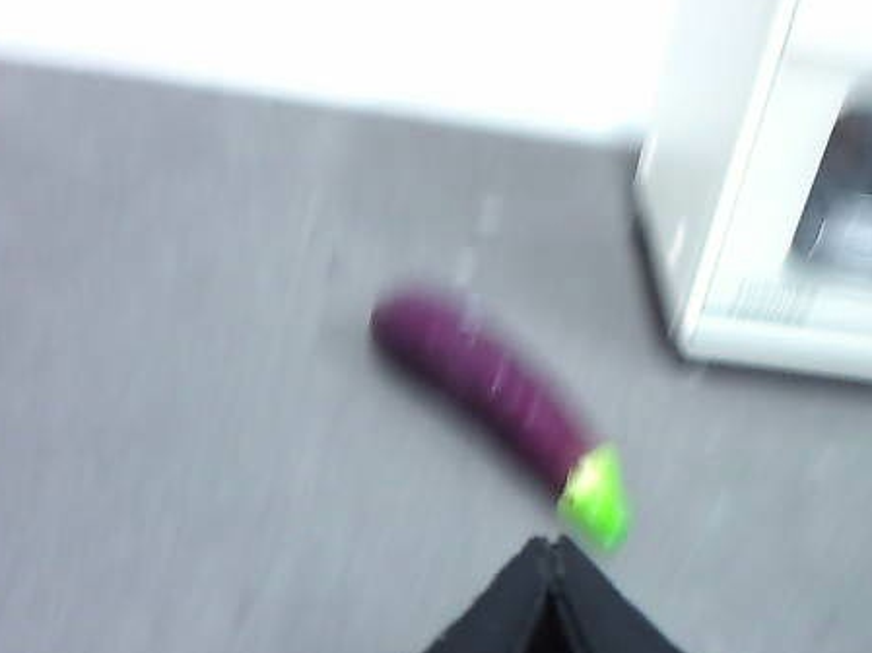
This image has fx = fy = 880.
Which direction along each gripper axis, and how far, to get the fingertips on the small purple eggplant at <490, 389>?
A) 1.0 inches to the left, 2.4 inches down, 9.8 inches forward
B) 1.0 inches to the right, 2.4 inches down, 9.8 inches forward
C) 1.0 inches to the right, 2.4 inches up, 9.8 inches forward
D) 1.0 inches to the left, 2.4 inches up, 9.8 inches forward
A) 1.0 inches to the left, 2.4 inches down, 9.8 inches forward
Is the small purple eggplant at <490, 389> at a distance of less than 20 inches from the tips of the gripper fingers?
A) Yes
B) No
A) Yes
